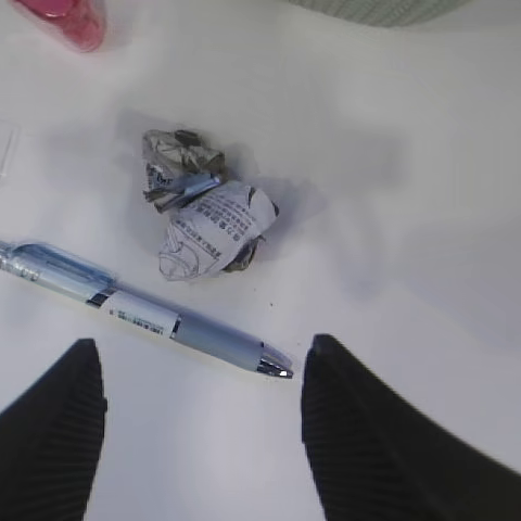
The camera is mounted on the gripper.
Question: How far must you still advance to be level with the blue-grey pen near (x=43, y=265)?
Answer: approx. 4.5 inches

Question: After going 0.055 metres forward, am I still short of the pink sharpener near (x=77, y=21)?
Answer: yes

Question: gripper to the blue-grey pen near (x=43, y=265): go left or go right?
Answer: left

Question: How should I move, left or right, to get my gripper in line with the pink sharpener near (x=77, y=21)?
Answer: left

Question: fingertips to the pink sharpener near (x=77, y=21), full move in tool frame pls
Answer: left by 1.8 inches, then up by 2.5 inches, then forward by 5.3 inches

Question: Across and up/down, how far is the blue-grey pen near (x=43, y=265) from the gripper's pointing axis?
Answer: left by 2.6 inches, then down by 1.4 inches

